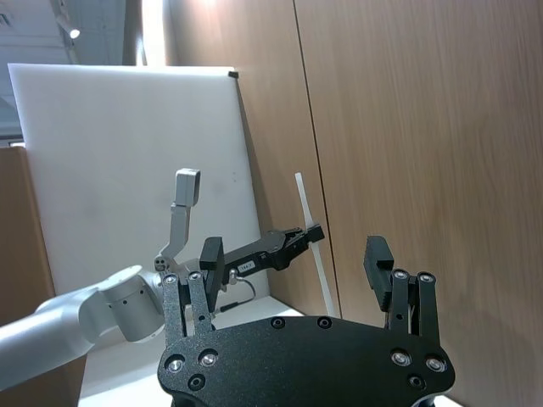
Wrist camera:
Input: Need depth of point x=514, y=61 from the camera. Use inches. Leave out the unit.
Output: 13.3
Input: I want to know how far point x=461, y=187 is from the camera. Use inches. Leave out the unit.
Output: 16.1
Input: Determine whether point x=77, y=385 or point x=230, y=192 is closer to the camera.
Output: point x=77, y=385
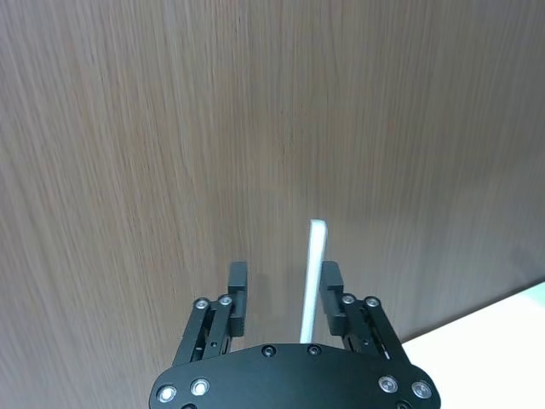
Input: Need depth of point x=273, y=244 from the camera. Use inches. Leave out the unit.
Output: 10.8
Input: I want to know how far point x=51, y=313 is from the camera. Use inches. Leave out the unit.
Output: 8.6
Input: Determine whether point x=163, y=228 or point x=479, y=111 is closer to the camera.
Output: point x=163, y=228
